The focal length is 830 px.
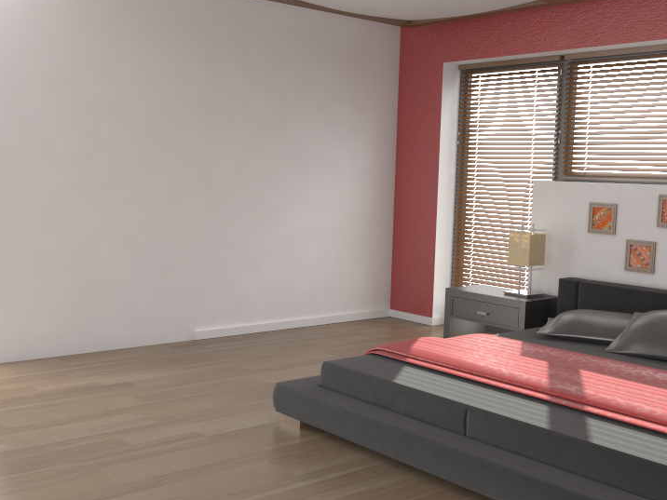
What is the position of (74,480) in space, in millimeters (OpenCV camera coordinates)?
(-993, 885, 3191)

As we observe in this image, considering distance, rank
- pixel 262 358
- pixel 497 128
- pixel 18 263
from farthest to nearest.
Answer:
pixel 497 128 → pixel 262 358 → pixel 18 263

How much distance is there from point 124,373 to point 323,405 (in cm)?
163

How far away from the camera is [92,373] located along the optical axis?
15.8 ft

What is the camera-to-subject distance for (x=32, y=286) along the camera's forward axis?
5.10m

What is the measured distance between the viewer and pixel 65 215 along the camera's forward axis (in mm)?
5191

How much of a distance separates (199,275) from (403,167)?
2.04 m

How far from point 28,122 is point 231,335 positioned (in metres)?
2.05

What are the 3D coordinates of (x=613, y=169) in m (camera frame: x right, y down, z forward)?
(1.90, -0.54, 5.56)

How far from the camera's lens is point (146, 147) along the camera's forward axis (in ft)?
18.0

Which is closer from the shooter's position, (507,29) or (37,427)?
(37,427)

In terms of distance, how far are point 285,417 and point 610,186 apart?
106 inches

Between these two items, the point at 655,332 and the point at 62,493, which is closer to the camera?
the point at 62,493

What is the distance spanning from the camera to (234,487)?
125 inches

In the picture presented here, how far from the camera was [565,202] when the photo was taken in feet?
18.2

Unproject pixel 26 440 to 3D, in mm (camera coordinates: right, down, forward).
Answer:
(-1337, 833, 3636)

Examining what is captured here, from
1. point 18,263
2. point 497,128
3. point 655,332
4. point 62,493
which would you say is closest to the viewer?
point 62,493

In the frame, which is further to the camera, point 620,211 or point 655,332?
point 620,211

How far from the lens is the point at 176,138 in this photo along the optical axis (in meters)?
5.63

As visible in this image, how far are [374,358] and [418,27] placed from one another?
11.7 ft

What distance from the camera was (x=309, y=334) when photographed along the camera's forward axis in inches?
243

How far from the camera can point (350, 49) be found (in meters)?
6.53

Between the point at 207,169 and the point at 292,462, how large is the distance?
2852 mm
